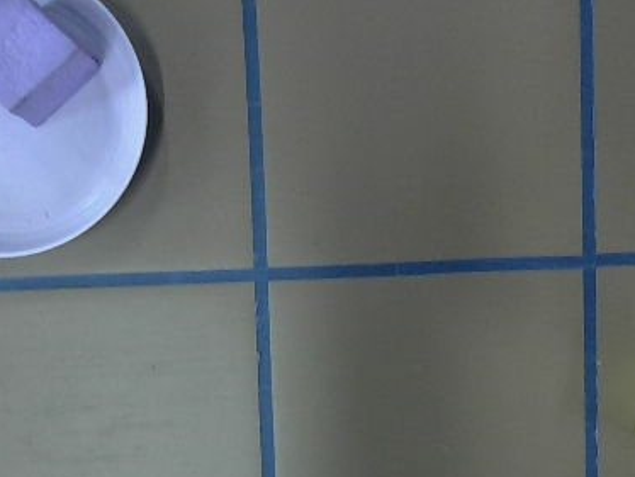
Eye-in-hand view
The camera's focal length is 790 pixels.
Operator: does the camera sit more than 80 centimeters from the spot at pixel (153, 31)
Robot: no
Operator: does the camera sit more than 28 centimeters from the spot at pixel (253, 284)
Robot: yes
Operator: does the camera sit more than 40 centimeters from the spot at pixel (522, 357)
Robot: yes
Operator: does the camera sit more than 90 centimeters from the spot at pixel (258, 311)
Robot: no
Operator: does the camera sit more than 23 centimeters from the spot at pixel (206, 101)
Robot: yes
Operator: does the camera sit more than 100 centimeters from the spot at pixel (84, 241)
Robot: no
